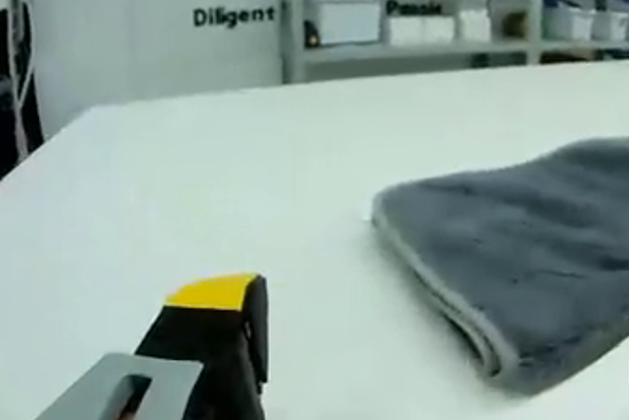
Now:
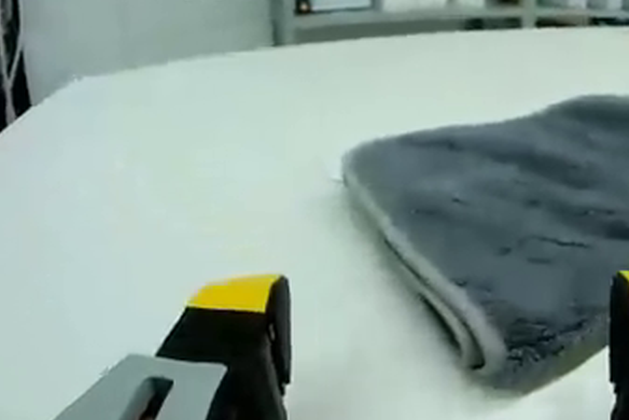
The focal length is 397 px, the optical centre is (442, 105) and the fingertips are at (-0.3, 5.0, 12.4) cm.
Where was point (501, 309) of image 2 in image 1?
[513, 328]
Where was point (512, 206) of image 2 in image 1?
[520, 243]
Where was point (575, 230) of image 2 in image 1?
[575, 263]
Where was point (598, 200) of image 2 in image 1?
[594, 237]
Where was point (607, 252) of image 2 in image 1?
[601, 282]
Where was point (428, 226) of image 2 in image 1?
[451, 261]
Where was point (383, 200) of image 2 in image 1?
[411, 239]
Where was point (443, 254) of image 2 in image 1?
[465, 284]
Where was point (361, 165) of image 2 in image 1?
[389, 207]
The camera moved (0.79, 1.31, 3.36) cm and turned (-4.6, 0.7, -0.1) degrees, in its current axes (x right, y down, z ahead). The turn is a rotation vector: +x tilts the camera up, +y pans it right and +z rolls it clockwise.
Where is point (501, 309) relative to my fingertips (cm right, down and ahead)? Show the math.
Match in image 1: (513, 328)
Lens distortion: too large to triangulate
Estimated depth ≈ 11.9 cm
Right of the camera ≈ 1.9 cm
Down from the camera ≈ 6.8 cm
From the fingertips = (right, down, depth) - fingertips = (1.9, 6.8, 11.9) - (-0.3, 5.0, 12.4) = (2.2, 1.8, -0.5) cm
Would the fingertips close on that exact spot? maybe
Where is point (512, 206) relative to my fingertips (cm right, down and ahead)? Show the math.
Match in image 1: (520, 243)
Lens distortion: small
Without the rotation = (520, 243) rotated by (4.6, -0.7, 0.1) degrees = (513, 208)
Parallax in y = 208 - 206 = 2 px, too small to triangulate
Estimated depth ≈ 18.7 cm
Right of the camera ≈ 3.4 cm
Down from the camera ≈ 4.9 cm
From the fingertips = (right, down, depth) - fingertips = (3.4, 4.9, 18.7) - (-0.3, 5.0, 12.4) = (3.7, -0.1, 6.3) cm
Would the fingertips close on that exact spot? no
